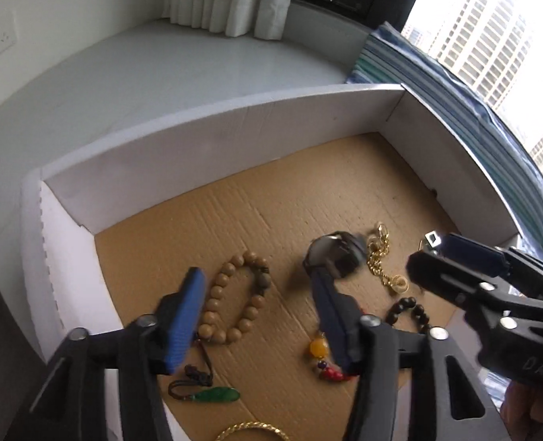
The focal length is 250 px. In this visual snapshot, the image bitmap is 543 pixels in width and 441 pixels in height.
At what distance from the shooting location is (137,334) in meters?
0.06

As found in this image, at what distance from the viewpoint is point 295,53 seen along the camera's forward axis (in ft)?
1.64

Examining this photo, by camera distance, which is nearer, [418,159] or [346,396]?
[346,396]

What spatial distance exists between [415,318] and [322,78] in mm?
472

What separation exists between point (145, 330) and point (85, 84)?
1.576 feet

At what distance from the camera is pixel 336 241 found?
19.8 centimetres

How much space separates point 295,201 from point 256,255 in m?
0.08

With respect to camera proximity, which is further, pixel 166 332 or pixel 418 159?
pixel 418 159

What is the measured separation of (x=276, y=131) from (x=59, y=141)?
0.31m

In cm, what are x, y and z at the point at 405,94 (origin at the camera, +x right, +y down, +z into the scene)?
(21.6, -19.4, 30.9)

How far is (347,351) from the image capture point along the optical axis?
66 mm

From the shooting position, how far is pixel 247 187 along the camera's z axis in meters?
0.26

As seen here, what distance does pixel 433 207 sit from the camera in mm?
327

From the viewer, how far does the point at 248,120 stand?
199 millimetres

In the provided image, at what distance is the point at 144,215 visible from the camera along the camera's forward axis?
0.21 m

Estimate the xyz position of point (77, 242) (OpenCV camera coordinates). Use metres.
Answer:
(-0.149, 0.019, 0.146)

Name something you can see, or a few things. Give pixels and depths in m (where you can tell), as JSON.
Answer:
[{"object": "gold bangle", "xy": [252, 440]}, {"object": "wooden bead bracelet", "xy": [234, 301]}, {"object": "white cardboard box", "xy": [218, 134], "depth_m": 0.193}, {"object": "green pendant", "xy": [217, 395], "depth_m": 0.151}]

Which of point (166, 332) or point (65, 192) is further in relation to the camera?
point (65, 192)
